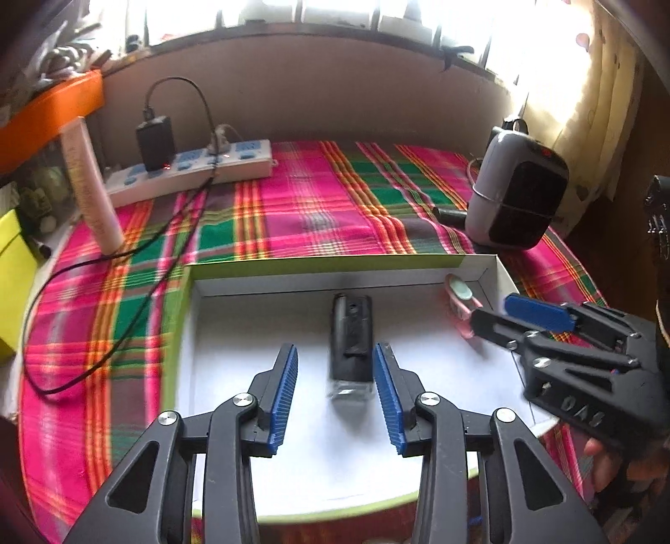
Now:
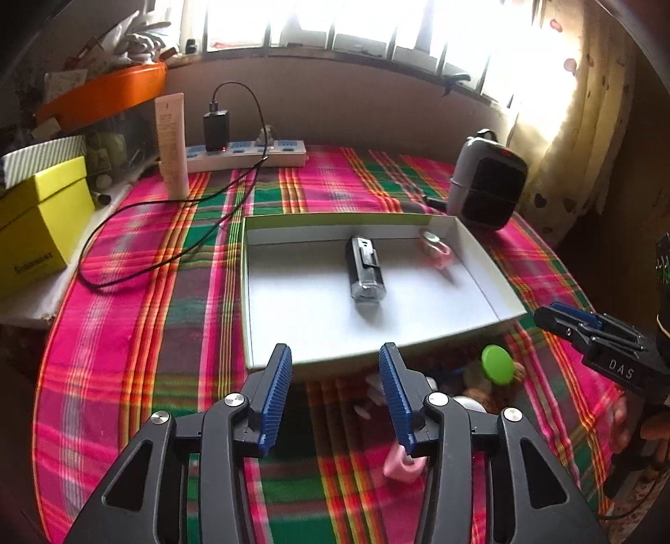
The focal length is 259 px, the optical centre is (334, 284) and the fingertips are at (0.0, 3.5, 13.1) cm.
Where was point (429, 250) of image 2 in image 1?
[456, 308]
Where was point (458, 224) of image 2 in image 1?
[497, 266]
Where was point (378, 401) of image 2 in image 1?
out of view
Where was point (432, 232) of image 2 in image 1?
[462, 279]
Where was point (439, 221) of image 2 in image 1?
[471, 262]
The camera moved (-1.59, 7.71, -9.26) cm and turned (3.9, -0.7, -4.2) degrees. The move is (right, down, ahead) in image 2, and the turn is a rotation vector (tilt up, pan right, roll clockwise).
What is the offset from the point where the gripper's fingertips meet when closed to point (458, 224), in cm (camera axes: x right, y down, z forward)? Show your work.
Match in image 1: (497, 266)
Lens distortion: too large to triangulate
Estimated depth: about 27.7 cm
Right of the camera: about 14.7 cm
Down from the camera: about -7.1 cm
Offset = (right, down, depth) - fingertips = (14.7, -7.1, 27.7) - (0.0, 3.5, 13.1) = (14.7, -10.6, 14.6) cm
Is that point where the fingertips would close? no
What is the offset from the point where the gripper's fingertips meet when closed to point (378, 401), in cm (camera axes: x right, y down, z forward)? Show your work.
Match in image 1: out of view, so can't triangulate
Estimated depth: about 14.9 cm
Right of the camera: about 2.7 cm
Down from the camera: about 7.4 cm
Offset = (right, down, depth) - fingertips = (2.7, 7.4, 14.9) - (0.0, 3.5, 13.1) = (2.7, 3.9, 1.8) cm
Is that point where the fingertips would close? no
